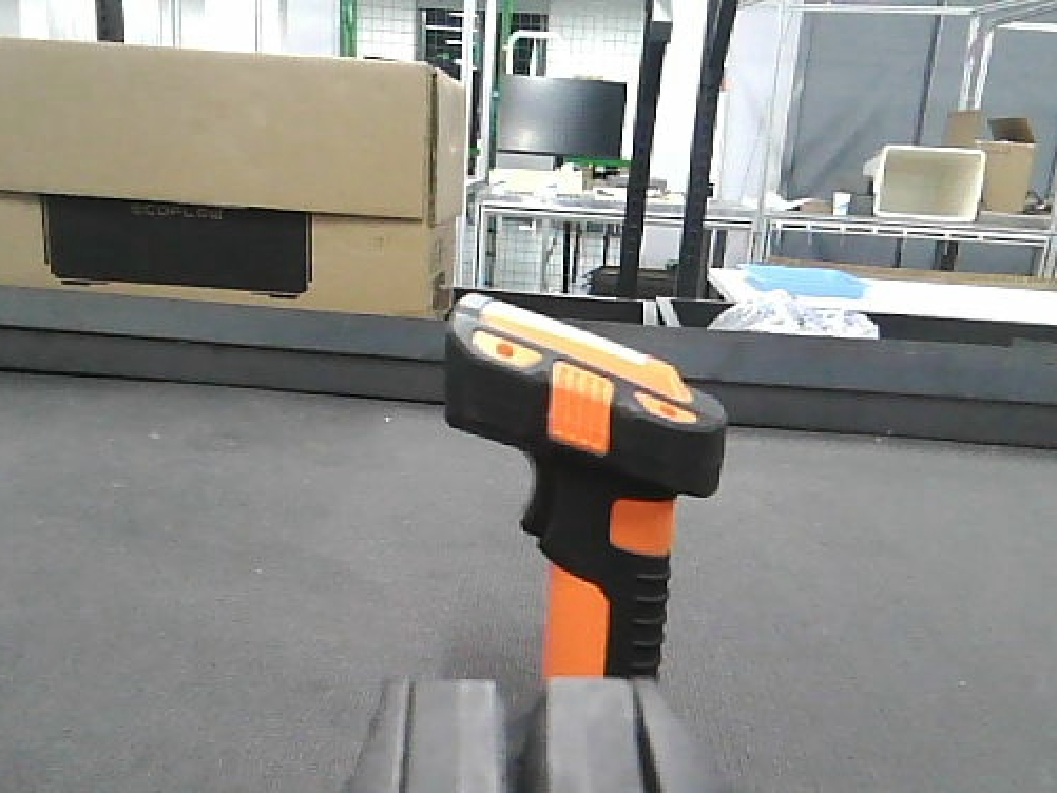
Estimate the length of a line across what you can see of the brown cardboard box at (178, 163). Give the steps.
Real span ≈ 21.2 cm
Edges: (170, 294), (186, 50)
Apparent span = √((186 − 170)² + (294 − 50)²) = 245 px
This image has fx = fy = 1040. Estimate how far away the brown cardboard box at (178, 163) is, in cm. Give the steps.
Distance from the camera = focal length × real span ÷ apparent span = 1040 × 21.2 ÷ 245 = 90.0 cm
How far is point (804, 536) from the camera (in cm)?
67.6
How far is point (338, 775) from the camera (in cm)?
39.9
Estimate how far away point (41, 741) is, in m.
0.41
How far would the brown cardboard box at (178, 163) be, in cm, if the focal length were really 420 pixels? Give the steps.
Distance from the camera = focal length × real span ÷ apparent span = 420 × 21.2 ÷ 245 = 36.3 cm
